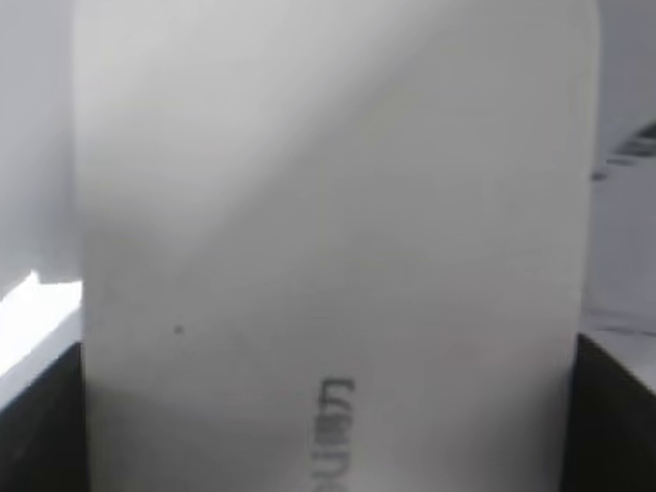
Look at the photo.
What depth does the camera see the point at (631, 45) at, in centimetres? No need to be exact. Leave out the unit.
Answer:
13
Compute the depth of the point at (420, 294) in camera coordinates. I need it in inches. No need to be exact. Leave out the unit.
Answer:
4
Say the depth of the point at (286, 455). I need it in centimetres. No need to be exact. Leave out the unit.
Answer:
10
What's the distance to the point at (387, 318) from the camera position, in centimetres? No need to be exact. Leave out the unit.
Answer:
10
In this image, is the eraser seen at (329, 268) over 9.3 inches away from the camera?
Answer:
no
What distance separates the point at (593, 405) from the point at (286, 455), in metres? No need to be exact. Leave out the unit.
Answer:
0.04
